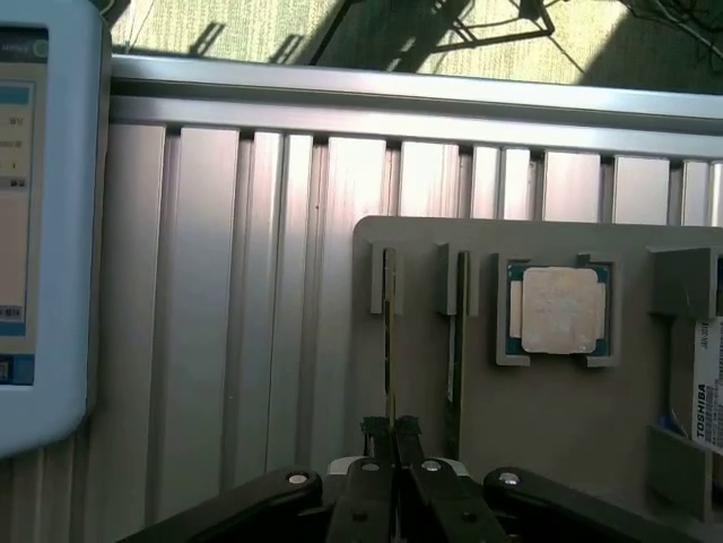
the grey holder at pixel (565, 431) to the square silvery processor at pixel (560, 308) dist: 69 mm
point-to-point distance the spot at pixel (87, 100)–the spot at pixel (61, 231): 62 mm
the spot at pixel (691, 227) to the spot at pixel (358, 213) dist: 184 mm
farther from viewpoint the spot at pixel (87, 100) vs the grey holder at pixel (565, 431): the grey holder at pixel (565, 431)
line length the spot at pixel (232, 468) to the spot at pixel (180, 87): 206 mm
